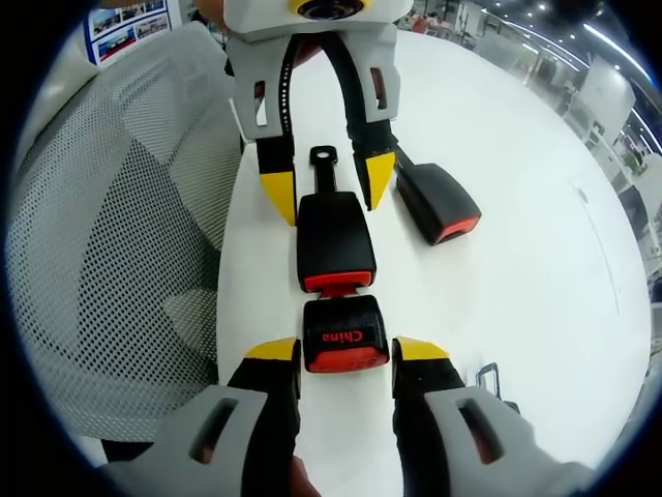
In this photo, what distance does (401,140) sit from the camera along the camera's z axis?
24.2 centimetres

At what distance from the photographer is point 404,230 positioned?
0.183 metres

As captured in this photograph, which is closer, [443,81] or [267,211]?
[267,211]

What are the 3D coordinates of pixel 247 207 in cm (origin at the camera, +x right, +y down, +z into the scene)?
(-8.5, -4.0, 19.4)

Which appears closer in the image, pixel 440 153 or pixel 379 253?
pixel 379 253

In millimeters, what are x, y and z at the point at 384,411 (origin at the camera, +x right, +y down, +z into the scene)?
(32, 110, 118)

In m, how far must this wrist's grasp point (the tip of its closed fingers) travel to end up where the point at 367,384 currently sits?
0.034

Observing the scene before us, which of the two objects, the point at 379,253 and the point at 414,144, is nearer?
the point at 379,253

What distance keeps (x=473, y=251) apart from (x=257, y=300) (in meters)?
0.191

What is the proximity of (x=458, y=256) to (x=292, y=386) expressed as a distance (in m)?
0.167

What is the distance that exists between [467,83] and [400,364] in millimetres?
665

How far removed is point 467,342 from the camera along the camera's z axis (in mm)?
139

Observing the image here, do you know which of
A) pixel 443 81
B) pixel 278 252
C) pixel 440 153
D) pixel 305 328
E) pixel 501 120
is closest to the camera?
pixel 305 328

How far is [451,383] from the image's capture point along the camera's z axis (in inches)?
2.46

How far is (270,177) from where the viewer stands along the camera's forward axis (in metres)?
0.125

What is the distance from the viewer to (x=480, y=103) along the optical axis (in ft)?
1.071

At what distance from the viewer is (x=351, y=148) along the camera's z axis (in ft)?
0.763

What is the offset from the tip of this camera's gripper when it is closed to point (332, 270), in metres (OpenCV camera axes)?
(-0.007, -0.049, 0.009)

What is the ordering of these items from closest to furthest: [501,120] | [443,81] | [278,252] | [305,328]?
[305,328] → [278,252] → [501,120] → [443,81]

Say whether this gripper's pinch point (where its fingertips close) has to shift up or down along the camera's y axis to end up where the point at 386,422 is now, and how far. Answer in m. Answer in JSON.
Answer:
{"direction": "down", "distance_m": 0.057}

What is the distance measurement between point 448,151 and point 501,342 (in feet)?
0.755

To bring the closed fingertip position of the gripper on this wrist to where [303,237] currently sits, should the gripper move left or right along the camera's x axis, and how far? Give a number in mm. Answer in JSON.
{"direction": "left", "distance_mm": 26}

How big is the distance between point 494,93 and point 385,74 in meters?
0.612

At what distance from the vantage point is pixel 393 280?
0.163 m

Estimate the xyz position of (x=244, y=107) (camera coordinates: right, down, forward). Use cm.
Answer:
(-5.0, -7.8, 9.3)

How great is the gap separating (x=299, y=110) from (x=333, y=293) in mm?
280

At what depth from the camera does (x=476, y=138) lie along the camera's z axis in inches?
10.28
